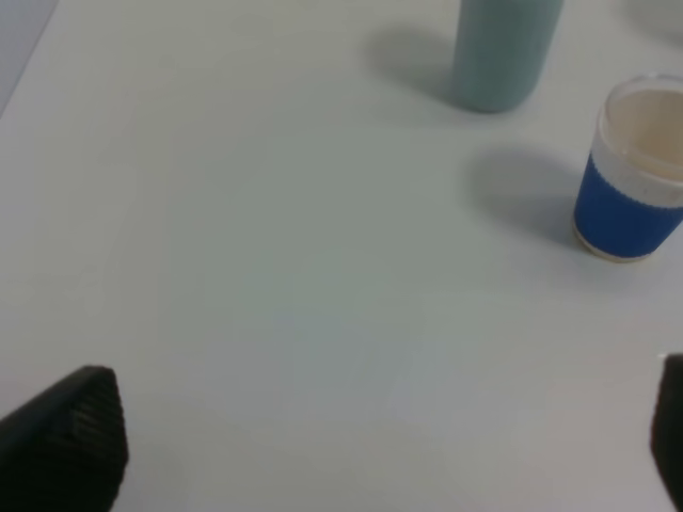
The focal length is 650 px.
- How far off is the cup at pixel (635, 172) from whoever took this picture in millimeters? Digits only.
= 324
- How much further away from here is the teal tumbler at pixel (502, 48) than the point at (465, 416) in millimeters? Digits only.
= 85
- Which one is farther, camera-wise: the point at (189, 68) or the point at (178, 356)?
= point at (189, 68)
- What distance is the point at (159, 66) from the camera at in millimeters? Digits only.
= 491
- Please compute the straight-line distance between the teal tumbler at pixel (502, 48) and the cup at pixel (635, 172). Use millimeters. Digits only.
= 128
